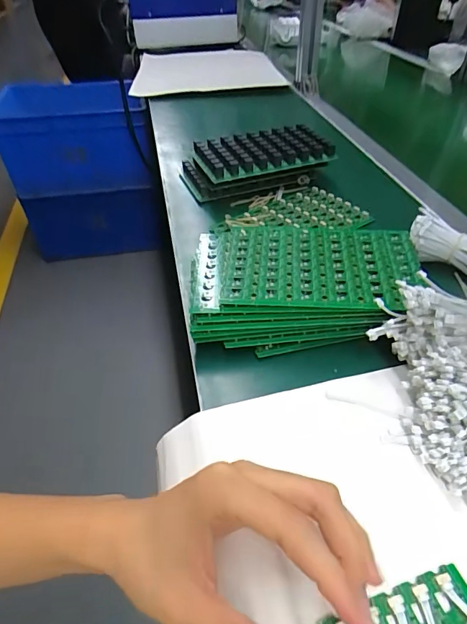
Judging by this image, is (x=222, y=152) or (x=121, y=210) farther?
(x=121, y=210)

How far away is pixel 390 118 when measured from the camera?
5.486 ft

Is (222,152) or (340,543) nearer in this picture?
(340,543)

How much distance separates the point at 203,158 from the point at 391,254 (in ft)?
1.029

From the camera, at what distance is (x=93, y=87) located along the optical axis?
4.880 ft

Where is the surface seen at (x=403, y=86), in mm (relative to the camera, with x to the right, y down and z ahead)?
(625, -826, 1516)

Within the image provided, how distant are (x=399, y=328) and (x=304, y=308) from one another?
0.258ft

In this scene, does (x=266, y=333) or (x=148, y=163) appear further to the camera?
(x=148, y=163)

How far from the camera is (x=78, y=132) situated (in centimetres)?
145.5

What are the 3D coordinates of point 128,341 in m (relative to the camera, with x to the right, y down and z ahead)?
(-0.533, 0.156, 2.099)

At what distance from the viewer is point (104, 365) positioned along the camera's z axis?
209.7 centimetres

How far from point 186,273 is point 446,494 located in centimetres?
32.9

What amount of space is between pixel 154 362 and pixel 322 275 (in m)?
1.777

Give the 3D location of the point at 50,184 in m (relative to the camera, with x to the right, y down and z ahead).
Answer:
(-0.671, -0.463, 1.552)

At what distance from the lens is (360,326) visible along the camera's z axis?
1.160ft

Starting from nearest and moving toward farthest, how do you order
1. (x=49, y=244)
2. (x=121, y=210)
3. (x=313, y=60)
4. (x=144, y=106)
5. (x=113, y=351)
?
(x=313, y=60), (x=144, y=106), (x=121, y=210), (x=49, y=244), (x=113, y=351)

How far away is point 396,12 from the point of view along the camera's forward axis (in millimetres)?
1323

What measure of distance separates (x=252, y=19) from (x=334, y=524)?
7.391 ft

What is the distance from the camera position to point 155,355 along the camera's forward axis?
205.9cm

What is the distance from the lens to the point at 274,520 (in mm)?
181

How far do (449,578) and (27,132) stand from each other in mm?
1642

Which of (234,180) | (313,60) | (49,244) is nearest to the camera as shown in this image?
(234,180)

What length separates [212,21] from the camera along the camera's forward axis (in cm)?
124.3
